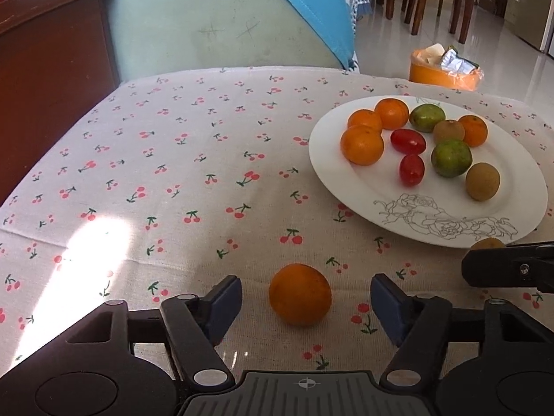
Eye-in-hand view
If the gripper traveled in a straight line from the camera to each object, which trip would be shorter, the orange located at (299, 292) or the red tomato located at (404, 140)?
the orange
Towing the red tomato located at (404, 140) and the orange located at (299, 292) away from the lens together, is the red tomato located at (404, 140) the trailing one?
no
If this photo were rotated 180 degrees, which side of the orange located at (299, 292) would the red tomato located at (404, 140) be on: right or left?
left
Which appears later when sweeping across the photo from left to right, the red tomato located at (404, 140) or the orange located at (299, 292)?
the red tomato
